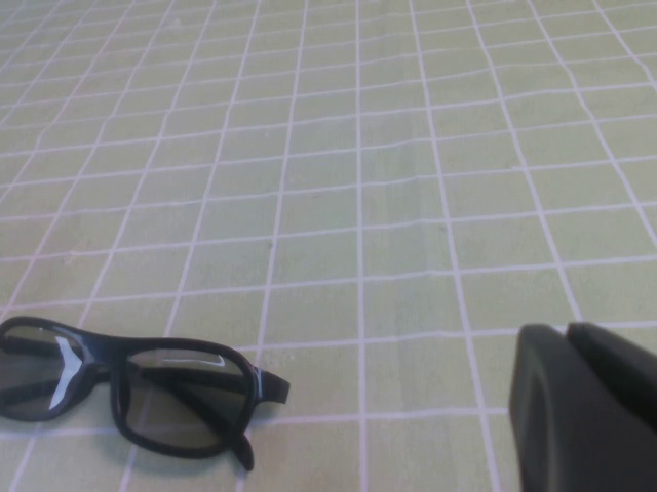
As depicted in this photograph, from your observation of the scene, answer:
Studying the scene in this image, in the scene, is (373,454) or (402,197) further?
(402,197)

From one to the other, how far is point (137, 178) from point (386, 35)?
277mm

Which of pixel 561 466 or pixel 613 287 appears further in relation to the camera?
pixel 613 287

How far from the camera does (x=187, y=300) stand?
1.225 feet

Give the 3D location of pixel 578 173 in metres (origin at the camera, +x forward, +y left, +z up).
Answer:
(0.408, -0.164, 0.056)

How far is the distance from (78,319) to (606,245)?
312 mm

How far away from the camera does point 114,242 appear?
1.370ft

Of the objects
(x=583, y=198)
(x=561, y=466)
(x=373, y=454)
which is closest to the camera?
(x=561, y=466)

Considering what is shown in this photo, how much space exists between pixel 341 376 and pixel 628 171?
235 mm

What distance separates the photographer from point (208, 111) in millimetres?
526

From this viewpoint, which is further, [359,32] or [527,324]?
[359,32]

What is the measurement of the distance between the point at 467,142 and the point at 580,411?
1.278 ft

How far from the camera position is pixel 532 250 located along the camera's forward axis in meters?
0.365

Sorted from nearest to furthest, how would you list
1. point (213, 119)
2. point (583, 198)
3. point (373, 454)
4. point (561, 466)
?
point (561, 466)
point (373, 454)
point (583, 198)
point (213, 119)

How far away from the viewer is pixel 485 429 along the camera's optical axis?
0.290 m

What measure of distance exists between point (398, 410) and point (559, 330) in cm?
9.4

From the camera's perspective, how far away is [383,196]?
1.378 ft

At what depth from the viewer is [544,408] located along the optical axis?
3.24 inches

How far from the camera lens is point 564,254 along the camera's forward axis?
1.179ft

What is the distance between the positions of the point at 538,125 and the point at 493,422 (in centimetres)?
24.8

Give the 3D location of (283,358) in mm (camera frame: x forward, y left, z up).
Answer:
(334, 23, -53)

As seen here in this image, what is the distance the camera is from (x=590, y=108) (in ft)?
1.505

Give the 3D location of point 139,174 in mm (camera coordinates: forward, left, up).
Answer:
(471, 141, 64)
